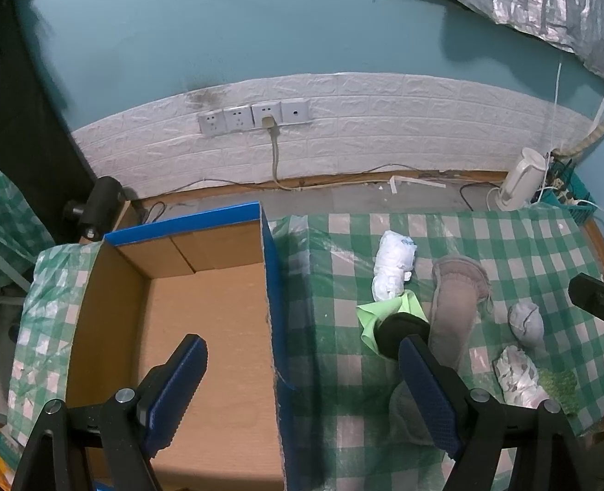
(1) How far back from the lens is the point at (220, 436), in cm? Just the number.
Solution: 25.7
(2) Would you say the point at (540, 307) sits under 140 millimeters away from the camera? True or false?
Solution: False.
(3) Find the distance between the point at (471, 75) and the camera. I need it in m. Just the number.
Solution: 0.640
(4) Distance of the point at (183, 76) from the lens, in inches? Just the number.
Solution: 25.4
